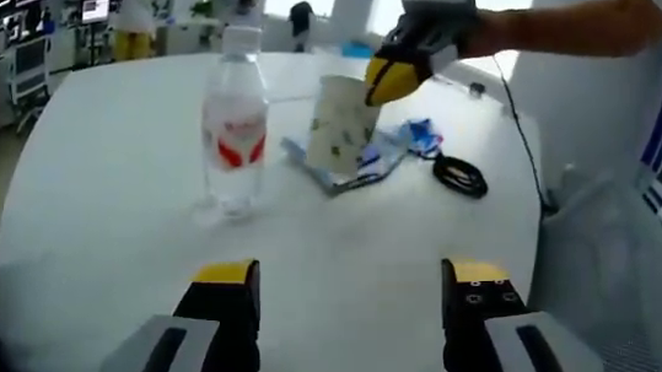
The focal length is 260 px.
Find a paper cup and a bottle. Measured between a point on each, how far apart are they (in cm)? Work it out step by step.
Paper cup: pixel (344, 122), depth: about 21.7 cm
Bottle: pixel (235, 101), depth: about 18.6 cm
Offset in the image plane: about 8.5 cm
Depth offset = 21.7 - 18.6 = 3.1 cm
Total distance = sqrt(offset in the image plane^2 + depth offset^2) = sqrt(8.5^2 + 3.1^2) = 9.0 cm
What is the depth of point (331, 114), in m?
0.219
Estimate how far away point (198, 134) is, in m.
0.364
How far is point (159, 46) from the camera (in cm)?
250.8
